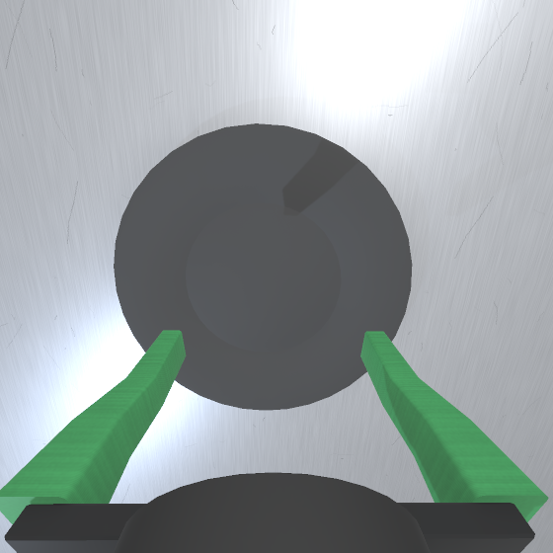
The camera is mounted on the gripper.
The plate @ [263, 264] is how far from the camera?

Around 7.0 in

Quick one: depth of pixel [184, 122]?

Around 6.2 in

depth from camera for pixel [299, 71]

Around 5.8 in

Given pixel [381, 417] and pixel [168, 96], return the one farther from the camera.

Pixel [381, 417]

